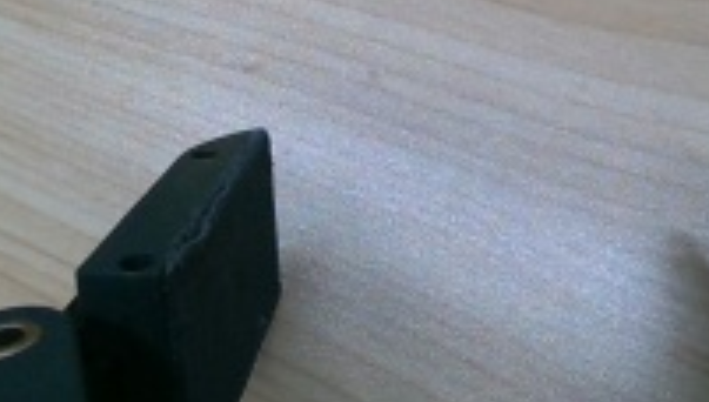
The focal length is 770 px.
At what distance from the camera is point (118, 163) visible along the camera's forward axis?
120mm

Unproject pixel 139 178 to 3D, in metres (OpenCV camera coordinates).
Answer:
(-0.032, -0.004, 0.118)

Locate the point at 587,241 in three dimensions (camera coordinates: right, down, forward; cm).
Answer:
(3.3, 0.6, 10.7)

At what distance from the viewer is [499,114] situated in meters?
0.117

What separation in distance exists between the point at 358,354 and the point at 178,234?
0.040m

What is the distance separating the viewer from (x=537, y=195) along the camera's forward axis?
111 millimetres

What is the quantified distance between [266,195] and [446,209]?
0.101ft

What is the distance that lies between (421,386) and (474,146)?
0.037 metres

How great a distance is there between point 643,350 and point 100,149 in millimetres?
85

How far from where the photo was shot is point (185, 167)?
0.085 m

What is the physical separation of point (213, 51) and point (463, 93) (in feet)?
0.137

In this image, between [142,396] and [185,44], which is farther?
[185,44]

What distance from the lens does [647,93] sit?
0.382 feet

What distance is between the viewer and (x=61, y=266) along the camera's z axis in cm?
11.3

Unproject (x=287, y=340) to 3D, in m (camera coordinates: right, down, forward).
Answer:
(-0.009, 0.019, 0.105)

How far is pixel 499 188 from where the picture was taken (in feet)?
0.367

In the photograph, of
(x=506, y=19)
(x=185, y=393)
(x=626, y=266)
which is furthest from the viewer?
(x=506, y=19)

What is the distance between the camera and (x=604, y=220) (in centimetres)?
10.8

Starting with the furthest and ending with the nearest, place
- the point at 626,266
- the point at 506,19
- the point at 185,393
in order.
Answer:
the point at 506,19 → the point at 626,266 → the point at 185,393

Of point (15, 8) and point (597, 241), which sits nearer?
point (597, 241)

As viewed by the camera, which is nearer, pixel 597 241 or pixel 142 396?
pixel 142 396

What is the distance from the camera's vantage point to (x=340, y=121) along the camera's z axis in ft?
0.391
